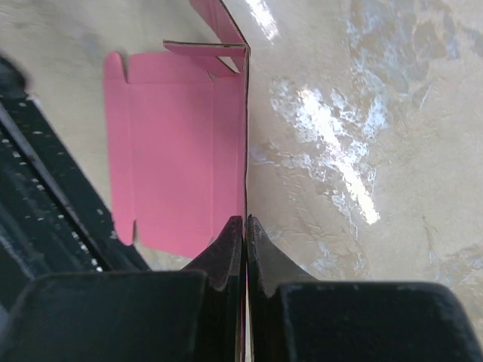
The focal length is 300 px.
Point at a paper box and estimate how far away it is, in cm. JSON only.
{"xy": [176, 107], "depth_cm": 23.8}
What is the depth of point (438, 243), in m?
0.25
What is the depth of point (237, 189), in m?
0.24
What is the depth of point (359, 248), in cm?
25.9
